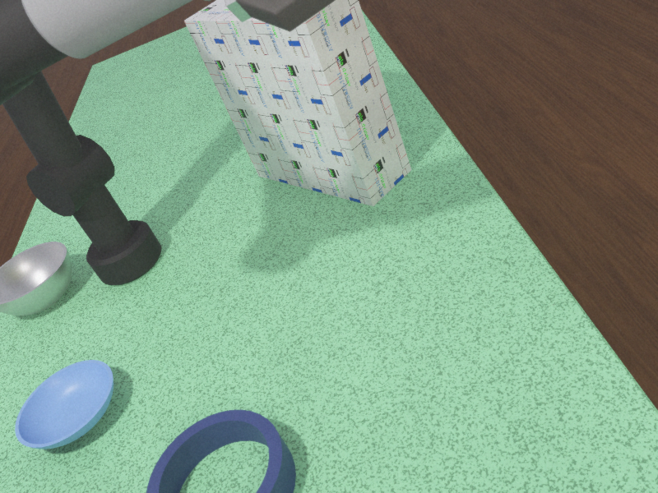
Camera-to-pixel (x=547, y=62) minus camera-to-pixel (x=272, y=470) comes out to 175.0 centimetres.
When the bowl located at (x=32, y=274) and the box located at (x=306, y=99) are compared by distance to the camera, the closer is the box.
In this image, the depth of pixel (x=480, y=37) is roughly 247.1 centimetres.
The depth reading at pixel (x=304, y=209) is 66.3 centimetres.
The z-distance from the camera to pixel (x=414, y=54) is 255.2 centimetres.
